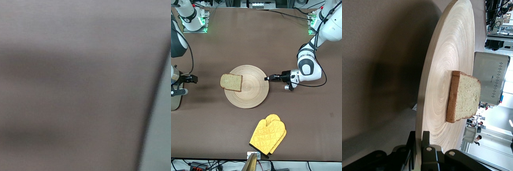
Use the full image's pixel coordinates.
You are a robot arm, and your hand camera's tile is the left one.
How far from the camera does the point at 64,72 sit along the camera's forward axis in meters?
0.355

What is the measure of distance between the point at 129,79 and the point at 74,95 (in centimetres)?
6.6

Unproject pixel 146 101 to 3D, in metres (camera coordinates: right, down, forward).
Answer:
(0.070, 0.020, 0.376)

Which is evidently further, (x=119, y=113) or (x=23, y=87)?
(x=119, y=113)

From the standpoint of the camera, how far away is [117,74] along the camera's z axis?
14.37 inches

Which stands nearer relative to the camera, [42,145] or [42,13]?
[42,13]

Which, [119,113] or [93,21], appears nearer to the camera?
[93,21]

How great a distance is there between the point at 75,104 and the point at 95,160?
0.076 metres

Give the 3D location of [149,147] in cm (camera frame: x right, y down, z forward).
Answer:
(6.9, 7.0, 35.3)

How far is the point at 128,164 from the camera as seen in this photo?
1.275 ft

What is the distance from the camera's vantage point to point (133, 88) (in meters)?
0.371

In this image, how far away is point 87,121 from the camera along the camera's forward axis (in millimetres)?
370

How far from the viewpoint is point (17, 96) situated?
351 millimetres

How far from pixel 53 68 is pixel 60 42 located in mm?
30

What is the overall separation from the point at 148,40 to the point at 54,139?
15.7 centimetres

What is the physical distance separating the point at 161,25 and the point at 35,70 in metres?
0.148

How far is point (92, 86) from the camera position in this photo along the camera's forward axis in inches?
14.30

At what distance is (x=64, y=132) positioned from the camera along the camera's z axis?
0.369 m

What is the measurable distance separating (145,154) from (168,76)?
3.61 inches

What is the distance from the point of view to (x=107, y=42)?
1.167ft

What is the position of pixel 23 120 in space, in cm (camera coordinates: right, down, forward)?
(-7.4, 4.1, 35.8)
